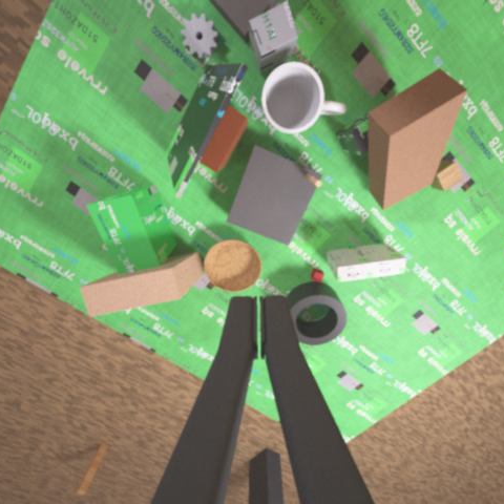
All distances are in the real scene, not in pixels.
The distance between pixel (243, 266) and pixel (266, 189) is 15cm.
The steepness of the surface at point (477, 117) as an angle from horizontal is 0 degrees.
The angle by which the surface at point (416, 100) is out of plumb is 43 degrees.
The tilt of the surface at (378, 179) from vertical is 0 degrees.
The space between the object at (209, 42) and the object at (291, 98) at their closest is 8cm.
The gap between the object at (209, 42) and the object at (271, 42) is 4cm.
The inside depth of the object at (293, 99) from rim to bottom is 8cm.
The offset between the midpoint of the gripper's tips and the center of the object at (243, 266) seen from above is 15cm.
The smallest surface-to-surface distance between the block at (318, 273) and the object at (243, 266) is 9cm.
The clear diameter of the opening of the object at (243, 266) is 10cm.
